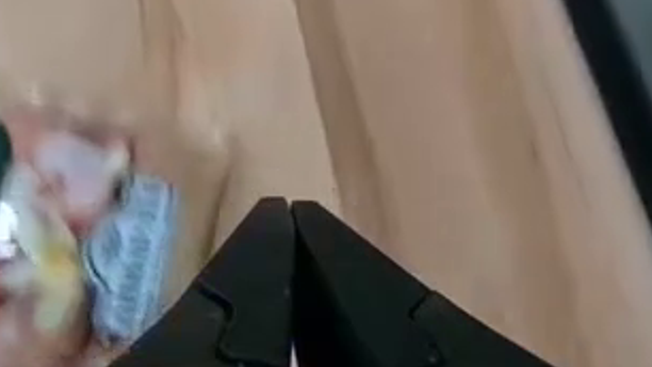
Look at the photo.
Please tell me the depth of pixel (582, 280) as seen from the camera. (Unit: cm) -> ~20.0 cm.
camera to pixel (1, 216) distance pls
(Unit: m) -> ~0.141 m.
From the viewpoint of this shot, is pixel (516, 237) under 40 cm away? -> Yep.
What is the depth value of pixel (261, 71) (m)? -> ~0.181 m.
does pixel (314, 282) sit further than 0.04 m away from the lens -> Yep.
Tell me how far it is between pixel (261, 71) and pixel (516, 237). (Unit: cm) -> ~8.2 cm.
